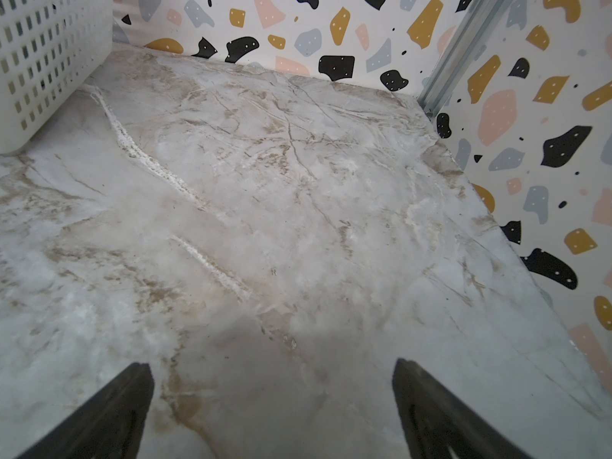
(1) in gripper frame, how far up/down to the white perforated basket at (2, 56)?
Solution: Up by 4.2 in
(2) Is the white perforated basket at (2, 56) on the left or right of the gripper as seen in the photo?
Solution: left
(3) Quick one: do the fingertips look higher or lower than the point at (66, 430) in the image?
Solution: Higher
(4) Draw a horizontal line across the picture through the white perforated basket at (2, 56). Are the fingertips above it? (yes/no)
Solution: No
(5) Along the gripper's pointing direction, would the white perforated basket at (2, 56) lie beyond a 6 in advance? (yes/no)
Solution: No
